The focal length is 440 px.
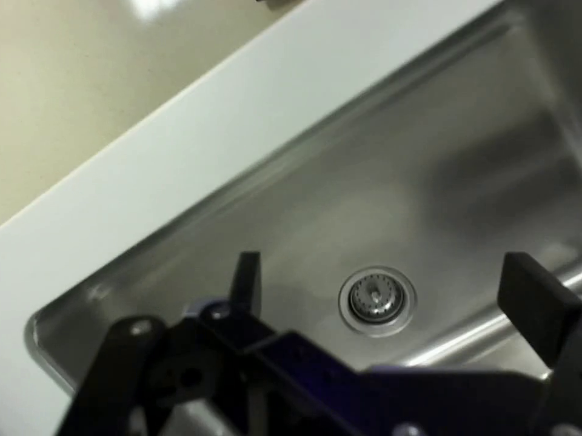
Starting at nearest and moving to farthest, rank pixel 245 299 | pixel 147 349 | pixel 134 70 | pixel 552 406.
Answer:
pixel 552 406 < pixel 147 349 < pixel 245 299 < pixel 134 70

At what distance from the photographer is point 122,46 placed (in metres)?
1.34

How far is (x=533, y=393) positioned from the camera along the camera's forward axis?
0.09 metres

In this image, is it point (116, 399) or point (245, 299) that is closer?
point (116, 399)

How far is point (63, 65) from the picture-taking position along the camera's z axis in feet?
4.47

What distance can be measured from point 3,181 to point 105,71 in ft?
1.65

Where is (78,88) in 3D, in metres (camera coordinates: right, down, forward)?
(-0.652, -0.397, 1.375)

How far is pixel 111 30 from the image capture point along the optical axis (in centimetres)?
132.7

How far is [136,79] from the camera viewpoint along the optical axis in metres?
1.36

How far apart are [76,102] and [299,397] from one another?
1.51 meters

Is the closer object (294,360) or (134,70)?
(294,360)

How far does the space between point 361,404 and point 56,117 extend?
1.56 metres

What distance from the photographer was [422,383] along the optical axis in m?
0.09

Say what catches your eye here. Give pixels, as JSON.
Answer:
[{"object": "drain", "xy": [376, 300]}]

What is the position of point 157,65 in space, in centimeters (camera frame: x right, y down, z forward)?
(-40.1, -45.7, 134.1)

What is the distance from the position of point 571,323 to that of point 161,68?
1391 mm

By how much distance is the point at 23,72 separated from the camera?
4.504 ft

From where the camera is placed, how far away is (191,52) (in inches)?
52.11
